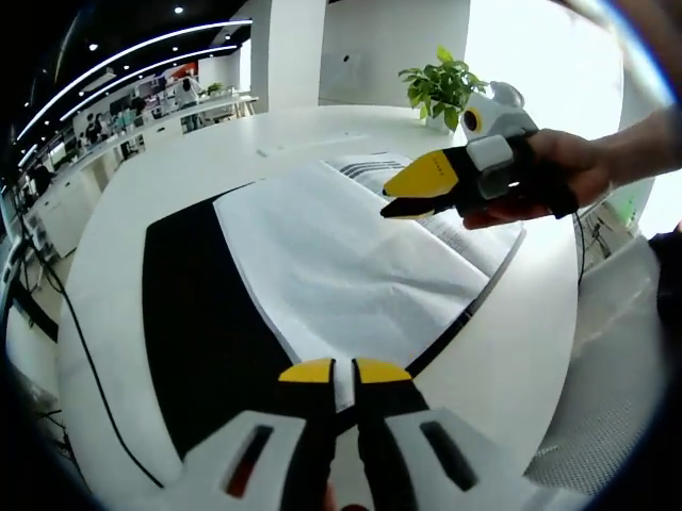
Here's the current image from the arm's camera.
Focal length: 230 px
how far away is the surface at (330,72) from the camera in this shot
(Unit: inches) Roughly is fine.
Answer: The surface at (330,72) sits about 102 in away.
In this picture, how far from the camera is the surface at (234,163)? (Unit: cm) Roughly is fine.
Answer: It's roughly 37 cm from the lens.
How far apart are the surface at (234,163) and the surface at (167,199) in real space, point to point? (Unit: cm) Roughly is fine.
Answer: It's about 15 cm.
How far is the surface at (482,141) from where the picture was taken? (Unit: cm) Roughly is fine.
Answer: The camera is 12 cm from the surface at (482,141).
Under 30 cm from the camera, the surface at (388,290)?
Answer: Yes.
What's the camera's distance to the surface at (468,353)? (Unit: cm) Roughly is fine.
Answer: Around 15 cm.
